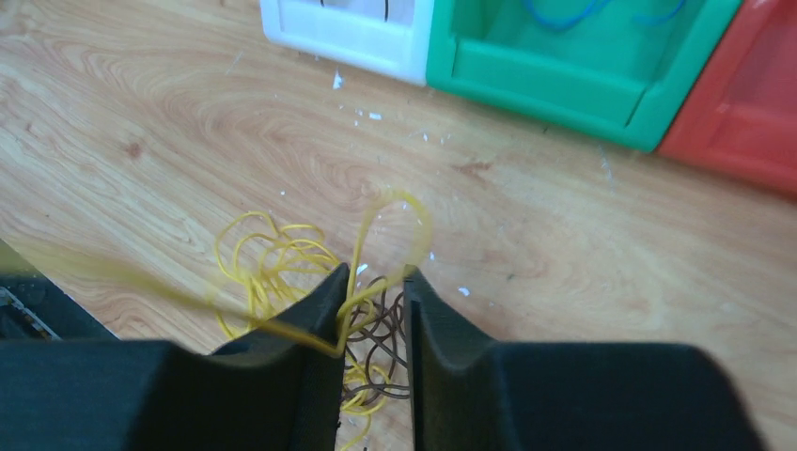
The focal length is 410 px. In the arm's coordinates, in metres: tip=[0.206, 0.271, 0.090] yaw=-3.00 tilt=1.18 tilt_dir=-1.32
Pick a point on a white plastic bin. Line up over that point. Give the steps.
White plastic bin: pixel (338, 30)
Where the gripper would land: (422, 300)
Gap right in the image ~ -0.039 m
Gap up in the image ~ 0.155 m
Image right, in the arm's axes = (cos(yaw), sin(yaw)) = (cos(-3.00), sin(-3.00)) = (-0.990, -0.141)
Image up, in the arm's axes = (-sin(yaw), cos(yaw)) = (0.141, -0.990)
Move = gap right * image right + gap up * image up = -0.039 * (-0.990, -0.141) + 0.155 * (0.141, -0.990) = (0.060, -0.148) m
New position = tip + move = (0.206, 0.271) + (0.060, -0.148) = (0.266, 0.123) m
Distance to move = sqrt(0.060**2 + (-0.148)**2) = 0.160 m
Lined up to begin with (within 0.02 m)? 0.160 >= 0.02, so no
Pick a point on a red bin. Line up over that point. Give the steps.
Red bin: pixel (731, 135)
Where the gripper would land: (422, 300)
Gap right in the image ~ 0.142 m
Gap up in the image ~ 0.060 m
Image right, in the arm's axes = (cos(yaw), sin(yaw)) = (cos(-3.00), sin(-3.00)) = (-0.990, -0.141)
Image up, in the arm's axes = (-sin(yaw), cos(yaw)) = (0.141, -0.990)
Move = gap right * image right + gap up * image up = 0.142 * (-0.990, -0.141) + 0.060 * (0.141, -0.990) = (-0.132, -0.079) m
New position = tip + move = (0.206, 0.271) + (-0.132, -0.079) = (0.074, 0.192) m
Distance to move = sqrt((-0.132)**2 + (-0.079)**2) = 0.154 m
Lined up to begin with (within 0.02 m)? 0.154 >= 0.02, so no
